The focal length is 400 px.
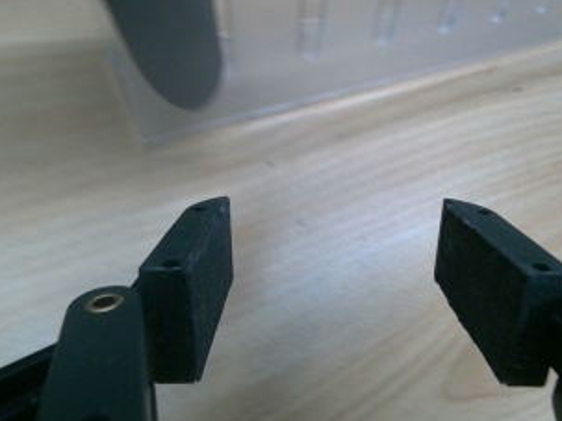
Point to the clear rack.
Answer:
(386, 47)

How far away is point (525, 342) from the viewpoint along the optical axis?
7.3 cm

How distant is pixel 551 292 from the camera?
69 mm

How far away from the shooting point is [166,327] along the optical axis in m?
0.075

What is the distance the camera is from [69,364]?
0.055m

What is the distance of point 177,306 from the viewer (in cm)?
7.3

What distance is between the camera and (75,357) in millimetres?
56
